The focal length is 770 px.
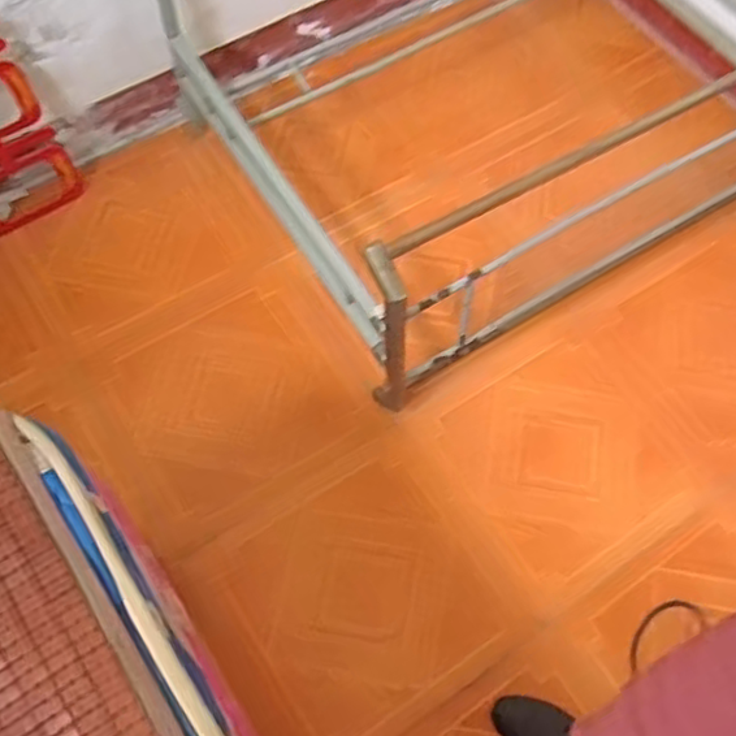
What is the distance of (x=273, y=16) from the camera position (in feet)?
6.034

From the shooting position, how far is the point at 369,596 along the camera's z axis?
1.423 m

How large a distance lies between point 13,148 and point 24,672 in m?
1.258

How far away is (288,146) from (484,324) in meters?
0.664

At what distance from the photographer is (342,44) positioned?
2.041 meters

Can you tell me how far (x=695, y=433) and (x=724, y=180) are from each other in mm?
593

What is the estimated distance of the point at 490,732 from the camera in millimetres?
1320

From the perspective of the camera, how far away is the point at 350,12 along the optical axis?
200.1 centimetres

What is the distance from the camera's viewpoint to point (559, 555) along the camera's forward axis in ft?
4.723

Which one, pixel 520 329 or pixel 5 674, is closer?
pixel 5 674

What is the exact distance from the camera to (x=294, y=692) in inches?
51.79

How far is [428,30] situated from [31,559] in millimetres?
1727

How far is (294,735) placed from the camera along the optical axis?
1.293m

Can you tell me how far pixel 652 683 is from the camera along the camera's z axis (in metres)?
0.415

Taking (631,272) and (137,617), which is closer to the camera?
(137,617)

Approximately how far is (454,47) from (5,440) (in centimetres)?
163.0

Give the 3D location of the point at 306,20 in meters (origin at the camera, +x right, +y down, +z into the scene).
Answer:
(-0.151, -0.881, 1.981)

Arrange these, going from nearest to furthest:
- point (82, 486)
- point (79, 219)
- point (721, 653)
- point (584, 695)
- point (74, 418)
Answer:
point (721, 653), point (82, 486), point (584, 695), point (74, 418), point (79, 219)

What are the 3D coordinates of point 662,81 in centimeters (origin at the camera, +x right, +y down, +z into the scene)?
(76.0, -73.6, 194.3)

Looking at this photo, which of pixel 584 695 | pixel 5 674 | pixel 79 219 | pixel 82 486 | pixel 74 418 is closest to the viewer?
pixel 5 674

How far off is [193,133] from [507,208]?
0.752 meters

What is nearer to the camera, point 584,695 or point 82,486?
point 82,486

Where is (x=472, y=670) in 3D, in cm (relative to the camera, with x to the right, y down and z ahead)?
(19.1, 54.6, 135.7)
